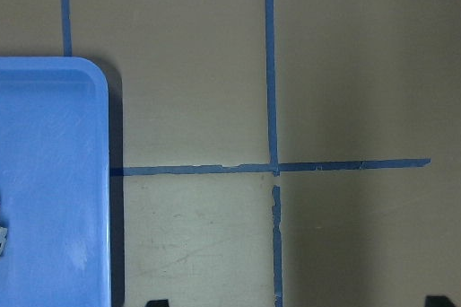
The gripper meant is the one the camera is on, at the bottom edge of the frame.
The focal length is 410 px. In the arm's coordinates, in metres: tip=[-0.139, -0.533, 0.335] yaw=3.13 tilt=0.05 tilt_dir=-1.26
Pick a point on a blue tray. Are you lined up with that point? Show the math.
Blue tray: at (40, 153)
Where the gripper would land: (276, 187)
Gap right in the image: about -0.282 m
Gap up in the image: about 0.045 m
Image right, in the arm's axes = (cos(yaw), sin(yaw)) = (cos(3.13), sin(3.13)) = (-1.000, 0.012)
Image up, in the arm's axes = (-sin(yaw), cos(yaw)) = (-0.012, -1.000)
Move = gap right * image right + gap up * image up = -0.282 * (-1.000, 0.012) + 0.045 * (-0.012, -1.000) = (0.281, -0.048) m
New position = tip + move = (-0.139, -0.533) + (0.281, -0.048) = (0.142, -0.581) m
Distance to move = sqrt(0.281^2 + (-0.048)^2) = 0.285 m
Lined up (within 0.02 m)? 0.285 >= 0.02, so no
